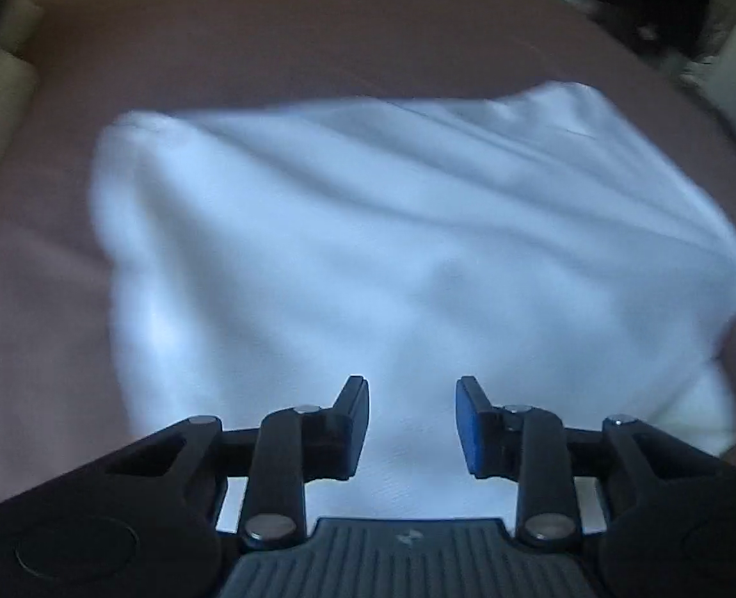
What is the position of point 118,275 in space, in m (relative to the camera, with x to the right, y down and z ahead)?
(-0.148, -0.013, 0.261)

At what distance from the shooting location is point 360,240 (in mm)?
278

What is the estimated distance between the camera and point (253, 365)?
0.235 m

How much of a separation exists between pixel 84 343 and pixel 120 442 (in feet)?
0.198

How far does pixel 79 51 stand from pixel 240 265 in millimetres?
338

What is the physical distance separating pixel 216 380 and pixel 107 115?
0.832ft

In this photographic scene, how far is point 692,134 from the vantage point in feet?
1.970

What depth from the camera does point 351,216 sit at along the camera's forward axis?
0.281m

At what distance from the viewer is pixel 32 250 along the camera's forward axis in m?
0.255

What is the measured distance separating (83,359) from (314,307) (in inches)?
5.23

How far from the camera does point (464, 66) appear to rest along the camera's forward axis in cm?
50.7

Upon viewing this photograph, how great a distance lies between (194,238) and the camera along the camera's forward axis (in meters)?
0.267

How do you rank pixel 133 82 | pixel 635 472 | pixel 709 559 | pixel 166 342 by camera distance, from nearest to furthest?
pixel 709 559 → pixel 635 472 → pixel 166 342 → pixel 133 82

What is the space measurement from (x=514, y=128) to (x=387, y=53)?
0.166 m

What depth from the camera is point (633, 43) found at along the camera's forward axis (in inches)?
54.63

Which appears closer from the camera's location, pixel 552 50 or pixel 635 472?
pixel 635 472

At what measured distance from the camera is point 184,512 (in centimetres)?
6.4

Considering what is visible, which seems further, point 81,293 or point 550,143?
point 550,143

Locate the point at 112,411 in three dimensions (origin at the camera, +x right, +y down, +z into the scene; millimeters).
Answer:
(-131, 57, 220)

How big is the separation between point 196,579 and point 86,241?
0.905 ft

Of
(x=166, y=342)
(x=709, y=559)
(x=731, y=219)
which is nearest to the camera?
(x=709, y=559)

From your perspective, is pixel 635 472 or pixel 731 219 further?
pixel 731 219

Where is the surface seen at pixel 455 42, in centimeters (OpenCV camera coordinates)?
(10.5, -32.1, 54.3)
